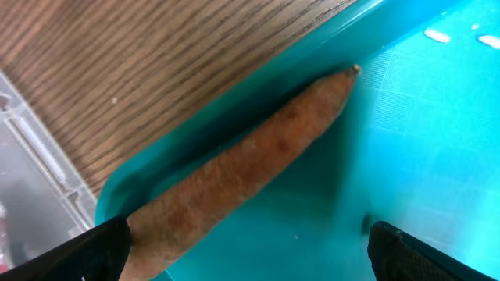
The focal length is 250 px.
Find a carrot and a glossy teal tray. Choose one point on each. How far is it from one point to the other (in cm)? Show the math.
Carrot: at (170, 223), depth ≈ 9.3 cm
Glossy teal tray: at (400, 165), depth ≈ 9.2 cm
Gap in the image plane ≈ 8.7 cm
Depth gap = 9.3 - 9.2 = 0.1 cm
Straight-line distance = √(gap in the image plane² + depth gap²) = √(8.7² + 0.1²) = 8.7 cm
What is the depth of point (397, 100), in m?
0.087
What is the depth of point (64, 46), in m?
0.111
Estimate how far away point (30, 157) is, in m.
0.125
